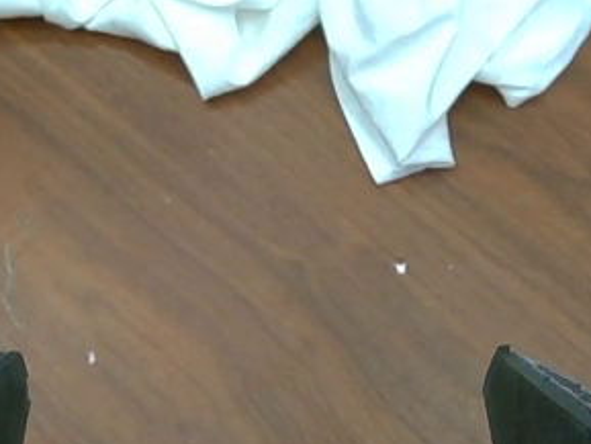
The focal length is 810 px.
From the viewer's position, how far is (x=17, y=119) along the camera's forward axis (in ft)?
1.252

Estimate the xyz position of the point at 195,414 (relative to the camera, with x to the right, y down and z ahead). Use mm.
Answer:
(-43, 82, 337)

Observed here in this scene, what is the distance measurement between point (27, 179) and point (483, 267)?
210 millimetres

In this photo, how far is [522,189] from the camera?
1.154 feet

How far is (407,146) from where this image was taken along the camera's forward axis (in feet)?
1.111

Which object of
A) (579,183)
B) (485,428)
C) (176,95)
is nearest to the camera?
(485,428)

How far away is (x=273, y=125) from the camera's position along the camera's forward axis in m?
0.369

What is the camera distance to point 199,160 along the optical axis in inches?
14.49

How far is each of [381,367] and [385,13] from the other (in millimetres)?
146

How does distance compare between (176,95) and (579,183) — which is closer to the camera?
(579,183)

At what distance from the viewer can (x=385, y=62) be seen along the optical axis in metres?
0.336

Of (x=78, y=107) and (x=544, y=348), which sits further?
(x=78, y=107)

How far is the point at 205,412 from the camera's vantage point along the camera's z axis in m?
0.337

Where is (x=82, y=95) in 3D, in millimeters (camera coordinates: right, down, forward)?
(-101, -60, 382)

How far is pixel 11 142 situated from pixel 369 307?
0.185m

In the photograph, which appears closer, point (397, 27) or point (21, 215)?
point (397, 27)

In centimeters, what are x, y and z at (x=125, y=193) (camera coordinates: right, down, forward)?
(-7.8, -1.3, 36.7)

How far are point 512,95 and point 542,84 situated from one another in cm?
1.4

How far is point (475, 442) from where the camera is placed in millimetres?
324

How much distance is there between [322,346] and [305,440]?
0.040 metres

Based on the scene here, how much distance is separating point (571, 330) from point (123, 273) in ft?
0.633

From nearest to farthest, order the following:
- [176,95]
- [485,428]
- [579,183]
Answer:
[485,428] → [579,183] → [176,95]

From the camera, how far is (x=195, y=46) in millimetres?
361
